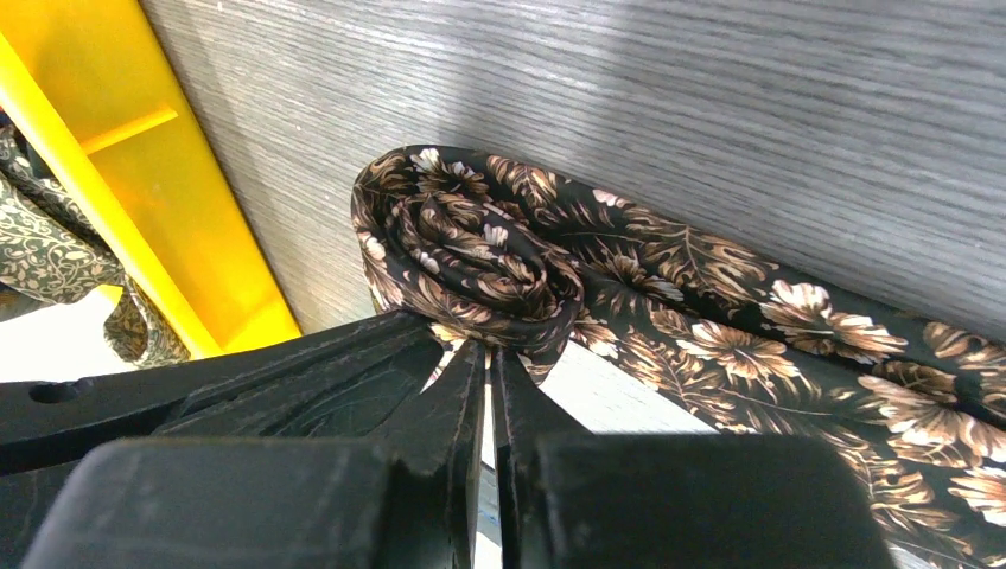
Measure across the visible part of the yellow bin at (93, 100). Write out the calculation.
Physical size ≈ 6.1 cm
Edge pixels: (79, 204), (206, 142)
Size in the image = √((206 − 79)² + (204 − 142)²) = 141 px
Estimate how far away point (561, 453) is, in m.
0.036
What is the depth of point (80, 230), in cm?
23.2
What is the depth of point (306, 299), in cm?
30.0
